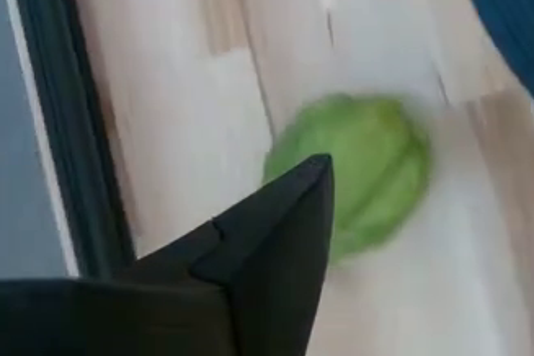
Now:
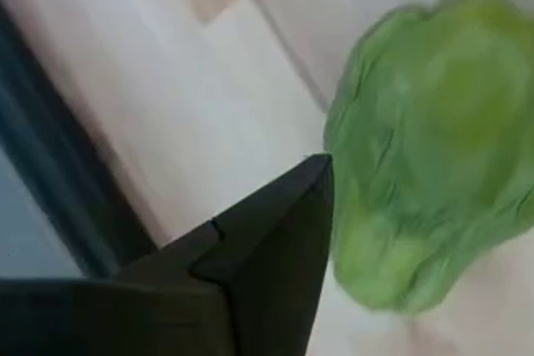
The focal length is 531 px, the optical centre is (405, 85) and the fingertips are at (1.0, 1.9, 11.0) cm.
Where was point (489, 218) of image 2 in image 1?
[350, 235]
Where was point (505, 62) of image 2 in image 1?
[380, 143]
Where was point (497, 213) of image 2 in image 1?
[355, 233]
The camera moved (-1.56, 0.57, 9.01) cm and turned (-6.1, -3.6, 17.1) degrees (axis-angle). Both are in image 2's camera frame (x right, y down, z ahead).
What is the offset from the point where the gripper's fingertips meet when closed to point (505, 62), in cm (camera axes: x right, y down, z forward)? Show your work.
Same point in image 1: (380, 143)
Lens distortion: small
Without the rotation = (380, 143) rotated by (6.1, 3.6, -17.1) degrees = (423, 87)
Parallax in x = 423 - 505 = -82 px
Pixels from centre = 423 - 405 = 18 px
Depth = (focal length × move right - pixels from centre × move ahead) / parallax = (531 × (-1.56) - 18 × 9.01) / (-82) = (-828.36 - 162.18) / (-82) = -990.54 / (-82) = 12.1 cm
Right of the camera = (x - centre x) × depth / focal length = (505 - 405) × 12.1 / 531 = 2.3 cm
Down from the camera = (y - centre y) × depth / focal length = (62 - 85) × 12.1 / 531 = -0.5 cm
Offset = (right, down, depth) - fingertips = (2.3, -0.5, 12.1) - (1.0, 1.9, 11.0) = (1.3, -2.4, 1.1) cm
Between the fingers? no
